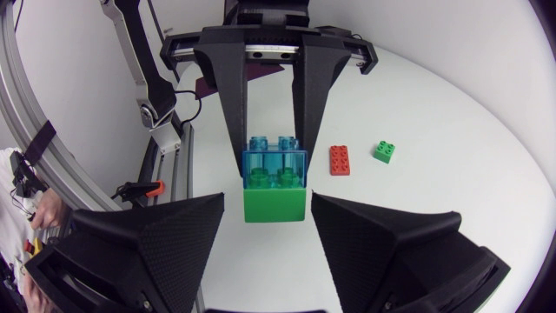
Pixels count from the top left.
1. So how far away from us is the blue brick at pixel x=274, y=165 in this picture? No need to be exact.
10 centimeters
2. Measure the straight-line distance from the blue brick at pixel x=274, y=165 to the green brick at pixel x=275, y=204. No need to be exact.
2 centimeters
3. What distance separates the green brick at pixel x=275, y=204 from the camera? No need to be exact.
10 centimeters
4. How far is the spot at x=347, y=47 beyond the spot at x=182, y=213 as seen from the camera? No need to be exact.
7 centimeters
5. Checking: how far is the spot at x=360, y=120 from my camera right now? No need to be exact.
41 centimeters
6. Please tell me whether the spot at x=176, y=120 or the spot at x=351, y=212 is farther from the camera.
the spot at x=176, y=120
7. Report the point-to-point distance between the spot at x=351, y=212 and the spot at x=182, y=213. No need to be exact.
6 centimeters
